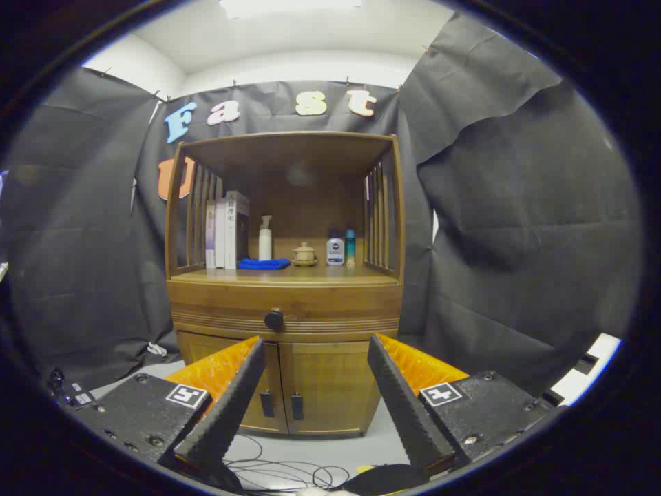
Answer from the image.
Less than 20 centimetres between the lens and the wooden cabinet located at x=284, y=297? (yes/no)
Answer:
no
camera to the blue cloth located at x=264, y=264 distance pls
(in cm) No need to be exact. Don't use digits.
Answer:
sixty-four centimetres
How much greater is the camera distance to point x=309, y=127 than to point x=179, y=165? (in cm) No need to be exact. Don't use digits.
Answer:
sixty-eight centimetres
From where the camera is, is point x=162, y=321 the more distant one compared to point x=242, y=147? (yes/no)
Answer:
yes
